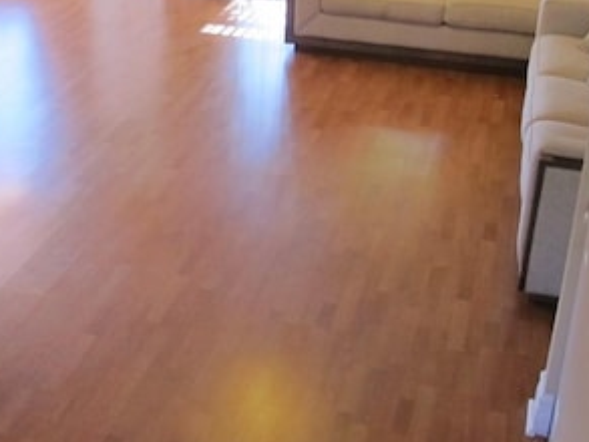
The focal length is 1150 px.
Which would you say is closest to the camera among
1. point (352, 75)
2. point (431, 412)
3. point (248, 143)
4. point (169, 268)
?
point (431, 412)

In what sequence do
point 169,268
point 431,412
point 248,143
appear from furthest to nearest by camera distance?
point 248,143
point 169,268
point 431,412

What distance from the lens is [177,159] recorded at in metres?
6.15

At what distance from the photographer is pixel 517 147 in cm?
656

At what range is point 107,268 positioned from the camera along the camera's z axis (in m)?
5.06

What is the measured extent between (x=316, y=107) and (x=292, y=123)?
324 millimetres

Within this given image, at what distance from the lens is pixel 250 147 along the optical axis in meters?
6.35

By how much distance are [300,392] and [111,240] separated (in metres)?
1.38

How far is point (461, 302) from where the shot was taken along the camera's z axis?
16.5ft

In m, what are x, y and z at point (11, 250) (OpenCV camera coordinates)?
(-1.28, 0.14, 5.15)

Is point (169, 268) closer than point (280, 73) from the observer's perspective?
Yes

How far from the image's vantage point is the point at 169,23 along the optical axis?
27.3 feet

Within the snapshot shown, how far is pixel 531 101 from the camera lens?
590cm

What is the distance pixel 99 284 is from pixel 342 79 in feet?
9.86

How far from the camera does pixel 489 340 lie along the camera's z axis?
188 inches

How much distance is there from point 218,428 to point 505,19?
4203 mm

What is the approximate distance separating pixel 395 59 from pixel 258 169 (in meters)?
2.06

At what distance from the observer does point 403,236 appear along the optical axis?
5524 mm

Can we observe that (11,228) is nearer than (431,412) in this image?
No

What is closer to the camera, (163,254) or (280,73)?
(163,254)

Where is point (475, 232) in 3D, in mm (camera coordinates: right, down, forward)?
(846, 48, 5594)

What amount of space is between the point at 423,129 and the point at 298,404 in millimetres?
2817

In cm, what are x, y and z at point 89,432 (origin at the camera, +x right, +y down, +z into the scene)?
(-72, 74, 405)
